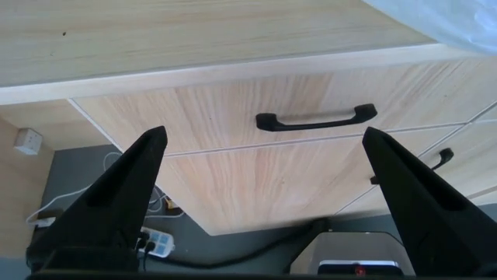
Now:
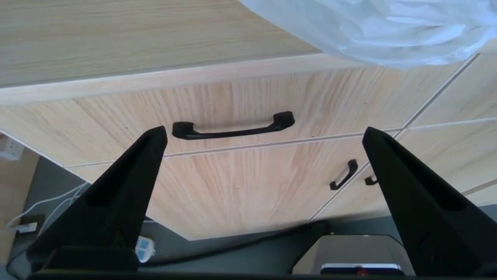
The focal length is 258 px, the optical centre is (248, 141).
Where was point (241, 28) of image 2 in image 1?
[348, 17]
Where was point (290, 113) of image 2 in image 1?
[372, 105]
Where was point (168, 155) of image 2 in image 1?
[236, 147]
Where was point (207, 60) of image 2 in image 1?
[322, 49]
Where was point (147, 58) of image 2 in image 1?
[260, 46]
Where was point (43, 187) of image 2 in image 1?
[60, 181]
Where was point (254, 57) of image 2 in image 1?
[368, 46]
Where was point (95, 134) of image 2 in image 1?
[177, 125]
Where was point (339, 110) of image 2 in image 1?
[418, 102]
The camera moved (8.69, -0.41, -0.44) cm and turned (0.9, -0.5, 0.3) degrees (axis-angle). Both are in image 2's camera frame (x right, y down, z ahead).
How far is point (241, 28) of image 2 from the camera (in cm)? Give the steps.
In image 1: (348, 17)
Lens distortion: small
With the camera's turn undone = (348, 17) rotated by (-0.9, 0.5, -0.3) degrees = (349, 21)
Disparity in x = 349 - 241 = 108 px
Pixels from centre = 349 - 248 = 101 px
Depth = (focal length · move right - pixels from centre · move ahead) / disparity = (258 · 8.69 - 101 · (-0.44)) / 108 = (2242.02 - (-44.44)) / 108 = 2286.46 / 108 = 21.2 cm
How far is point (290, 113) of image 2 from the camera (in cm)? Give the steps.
In image 1: (372, 105)
Lens distortion: small
With the camera's turn undone = (372, 105) rotated by (-0.9, 0.5, -0.3) degrees = (374, 108)
Disparity in x = 374 - 290 = 84 px
Pixels from centre = 374 - 248 = 126 px
Depth = (focal length · move right - pixels from centre · move ahead) / disparity = (258 · 8.69 - 126 · (-0.44)) / 84 = (2242.02 - (-55.44)) / 84 = 2297.46 / 84 = 27.4 cm
